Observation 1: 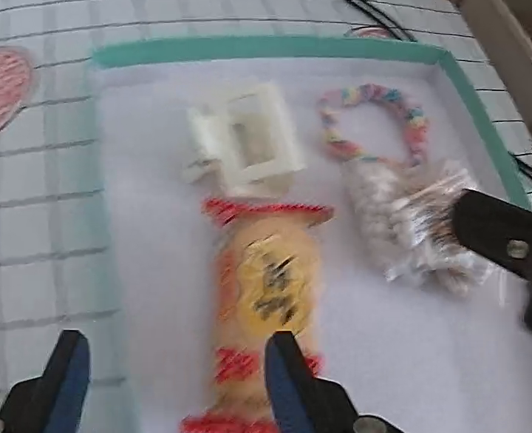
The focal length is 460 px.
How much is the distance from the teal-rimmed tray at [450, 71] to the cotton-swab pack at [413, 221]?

0.136 meters.

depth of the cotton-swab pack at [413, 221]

0.214 meters.

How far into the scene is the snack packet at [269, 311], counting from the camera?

0.172 meters.

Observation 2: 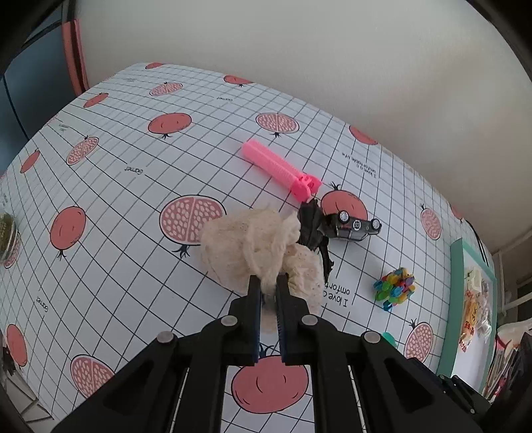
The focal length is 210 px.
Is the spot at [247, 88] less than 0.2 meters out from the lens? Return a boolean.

False

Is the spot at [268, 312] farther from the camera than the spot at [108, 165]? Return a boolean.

False

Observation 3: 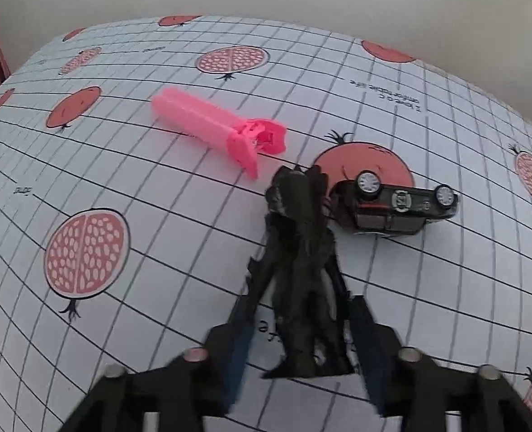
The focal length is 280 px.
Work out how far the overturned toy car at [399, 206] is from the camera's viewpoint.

0.107 meters.

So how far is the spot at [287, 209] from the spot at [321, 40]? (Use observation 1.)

0.106 meters.

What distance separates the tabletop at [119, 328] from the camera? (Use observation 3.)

0.100 meters.

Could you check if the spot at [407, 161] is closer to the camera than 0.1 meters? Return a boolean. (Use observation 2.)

False

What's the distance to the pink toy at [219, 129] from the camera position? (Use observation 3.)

0.131 meters.

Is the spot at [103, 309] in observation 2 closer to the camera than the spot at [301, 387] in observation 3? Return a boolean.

False

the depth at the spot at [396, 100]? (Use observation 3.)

0.172 meters.

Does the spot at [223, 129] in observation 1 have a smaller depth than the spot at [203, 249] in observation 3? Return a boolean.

False

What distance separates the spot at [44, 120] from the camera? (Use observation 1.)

0.191 meters.

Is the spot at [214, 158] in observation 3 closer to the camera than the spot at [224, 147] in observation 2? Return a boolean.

True

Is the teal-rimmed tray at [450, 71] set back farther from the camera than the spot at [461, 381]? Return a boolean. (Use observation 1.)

True

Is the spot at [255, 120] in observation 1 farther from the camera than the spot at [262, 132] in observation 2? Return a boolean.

False

